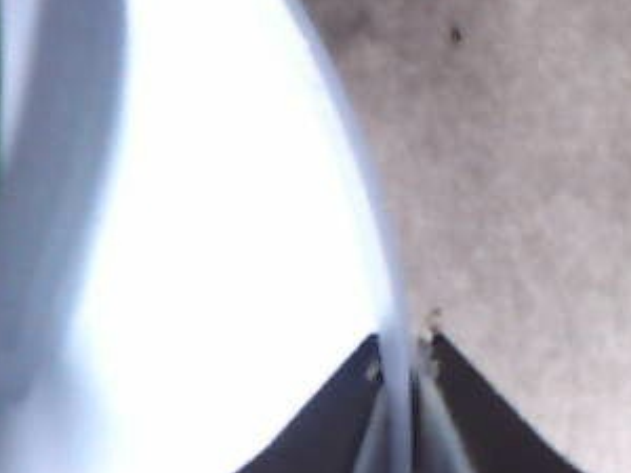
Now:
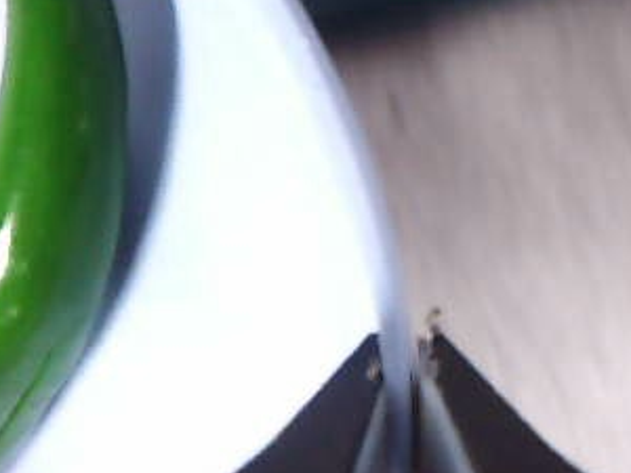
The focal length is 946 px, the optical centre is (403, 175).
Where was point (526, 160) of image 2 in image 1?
[583, 106]
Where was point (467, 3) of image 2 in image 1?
out of view
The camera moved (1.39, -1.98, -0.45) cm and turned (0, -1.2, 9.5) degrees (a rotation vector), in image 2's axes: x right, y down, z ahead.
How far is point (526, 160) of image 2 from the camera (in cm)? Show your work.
In image 1: (583, 106)
Lens distortion: small
Corrected for the turn = (583, 106) rotated by (0, 1.2, -9.5) degrees = (590, 75)
Shift in y = 75 - 160 = -85 px
Pixels from centre = 75 - 175 = -100 px
Depth = (focal length * move down - pixels from centre * move ahead) / shift = (946 * (-1.98) - (-100) * (-0.45)) / (-85) = (-1873.08 - 45) / (-85) = -1918.08 / (-85) = 22.6 cm
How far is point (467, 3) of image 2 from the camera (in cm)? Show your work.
In image 1: out of view, so can't triangulate
Depth ≈ 22.4 cm
